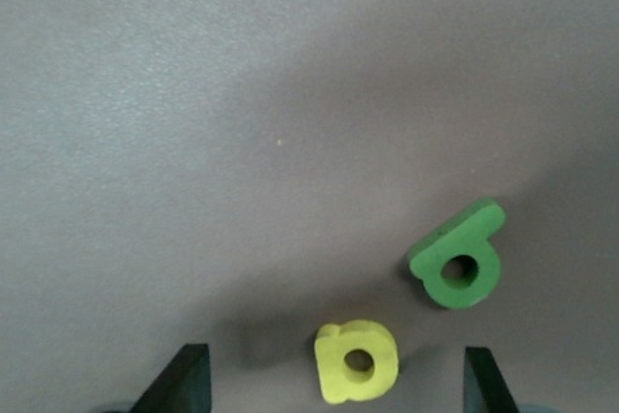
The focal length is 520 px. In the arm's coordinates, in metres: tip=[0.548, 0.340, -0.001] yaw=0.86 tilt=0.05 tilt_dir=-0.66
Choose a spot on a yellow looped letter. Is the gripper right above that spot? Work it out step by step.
Yellow looped letter: at (356, 361)
Where the gripper would land: (341, 366)
Offset right in the image ≈ 0.005 m
Offset up in the image ≈ -0.001 m
Image right, in the arm's axes = (cos(yaw), sin(yaw)) = (cos(0.86), sin(0.86)) = (0.652, 0.758)
Image up, in the arm's axes = (-sin(yaw), cos(yaw)) = (-0.758, 0.652)
Move = offset right × image right + offset up × image up = 0.005 × (0.652, 0.758) + (-0.001) × (-0.758, 0.652) = (0.004, 0.003) m
Goal = tip + move = (0.548, 0.340) + (0.004, 0.003) = (0.552, 0.343) m
Length of the move = √(0.004² + 0.003²) = 0.005 m
Lined up (within 0.02 m)? 0.005 < 0.02, so yes
